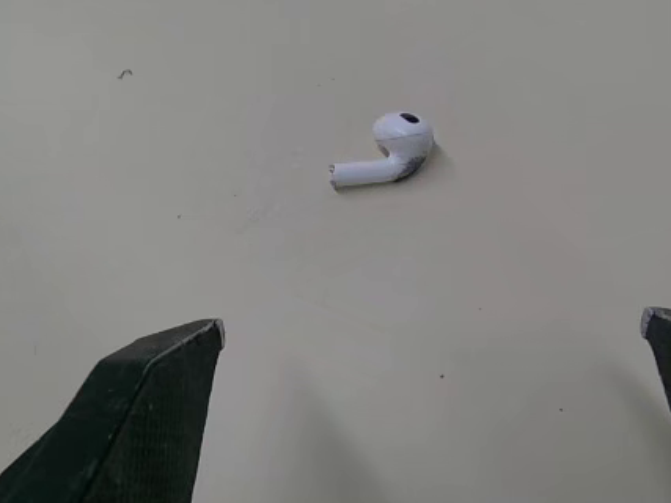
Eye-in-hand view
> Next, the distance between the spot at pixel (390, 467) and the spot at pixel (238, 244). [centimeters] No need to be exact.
7 cm.
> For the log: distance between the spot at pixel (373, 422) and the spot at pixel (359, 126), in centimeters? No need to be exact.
9 cm.
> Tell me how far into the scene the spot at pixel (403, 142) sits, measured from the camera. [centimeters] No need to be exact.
17 cm.
